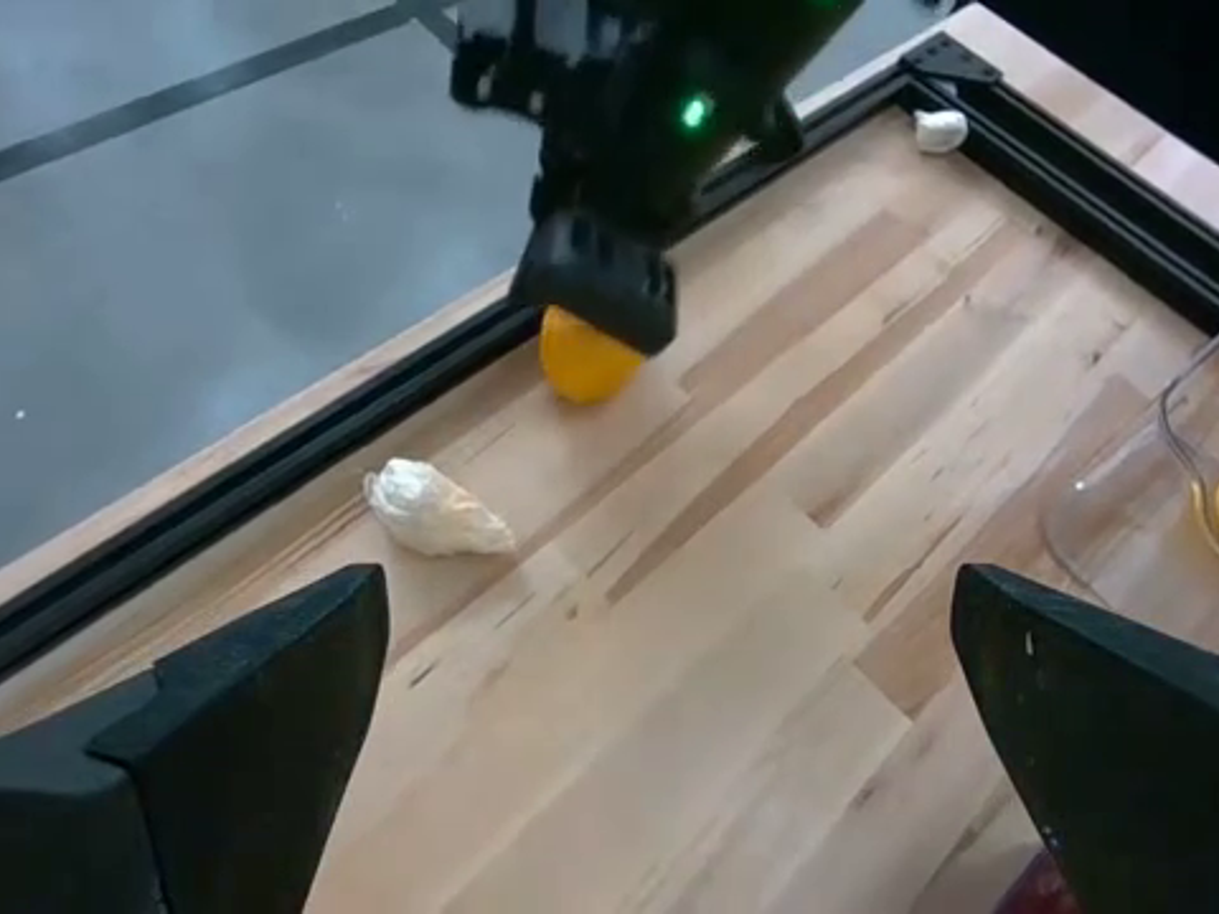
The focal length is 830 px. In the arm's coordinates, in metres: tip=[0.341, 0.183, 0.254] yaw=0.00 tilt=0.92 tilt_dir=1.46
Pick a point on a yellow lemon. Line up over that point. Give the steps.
Yellow lemon: pixel (590, 366)
Spot straight below the gripper: (538, 856)
Gap right in the image ≈ 0.012 m
Gap up in the image ≈ 0.218 m
Image right, in the arm's axes = (cos(yaw), sin(yaw)) = (cos(0.00), sin(0.00)) = (1.000, 0.000)
Image up, in the arm's axes = (-sin(yaw), cos(yaw)) = (0.000, 1.000)
Move = gap right × image right + gap up × image up = 0.012 × (1.000, 0.000) + 0.218 × (0.000, 1.000) = (0.012, 0.218) m
New position = tip + move = (0.341, 0.183) + (0.012, 0.218) = (0.353, 0.401) m
Distance to move = √(0.012² + 0.218²) = 0.218 m
Already lined up (within 0.02 m)? 0.218 ≥ 0.02, so no
